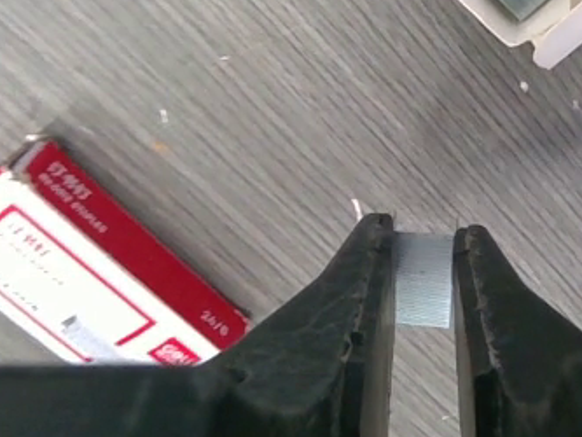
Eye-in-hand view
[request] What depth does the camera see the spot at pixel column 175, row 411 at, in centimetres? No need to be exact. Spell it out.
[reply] Four centimetres
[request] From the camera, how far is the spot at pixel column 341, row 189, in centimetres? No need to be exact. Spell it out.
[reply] Eighteen centimetres
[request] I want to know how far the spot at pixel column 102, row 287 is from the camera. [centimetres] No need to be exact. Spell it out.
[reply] Nineteen centimetres
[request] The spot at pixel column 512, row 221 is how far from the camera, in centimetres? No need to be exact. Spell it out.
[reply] Seventeen centimetres
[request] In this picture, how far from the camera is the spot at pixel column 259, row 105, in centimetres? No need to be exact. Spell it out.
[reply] Seventeen centimetres
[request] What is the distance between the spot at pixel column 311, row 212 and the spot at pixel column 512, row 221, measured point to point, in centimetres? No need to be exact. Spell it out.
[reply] Five centimetres
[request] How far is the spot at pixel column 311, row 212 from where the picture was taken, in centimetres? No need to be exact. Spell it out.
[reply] Eighteen centimetres
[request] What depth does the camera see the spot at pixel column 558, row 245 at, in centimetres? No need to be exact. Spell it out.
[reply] Seventeen centimetres
